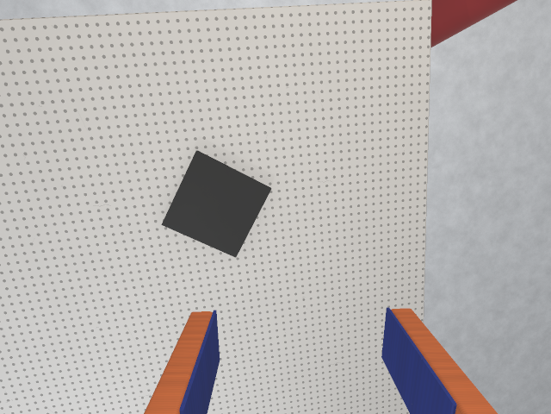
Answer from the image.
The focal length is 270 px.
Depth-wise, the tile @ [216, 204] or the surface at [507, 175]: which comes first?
tile @ [216, 204]

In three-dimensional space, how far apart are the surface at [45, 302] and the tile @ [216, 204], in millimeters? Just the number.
237

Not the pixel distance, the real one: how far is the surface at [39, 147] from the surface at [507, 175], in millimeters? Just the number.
1553

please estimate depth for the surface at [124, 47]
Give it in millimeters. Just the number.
283

